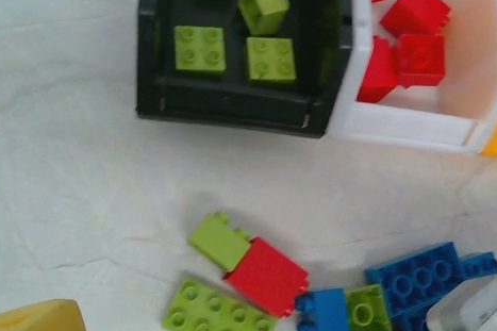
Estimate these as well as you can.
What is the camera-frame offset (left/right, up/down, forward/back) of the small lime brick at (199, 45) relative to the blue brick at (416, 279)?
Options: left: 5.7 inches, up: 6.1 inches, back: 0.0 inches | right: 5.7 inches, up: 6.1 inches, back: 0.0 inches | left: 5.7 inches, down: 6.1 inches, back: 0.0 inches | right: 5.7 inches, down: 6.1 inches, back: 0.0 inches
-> left: 5.7 inches, up: 6.1 inches, back: 0.0 inches
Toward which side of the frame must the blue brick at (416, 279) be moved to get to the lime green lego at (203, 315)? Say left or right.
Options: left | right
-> left
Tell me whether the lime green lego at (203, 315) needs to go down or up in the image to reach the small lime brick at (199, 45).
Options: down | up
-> up
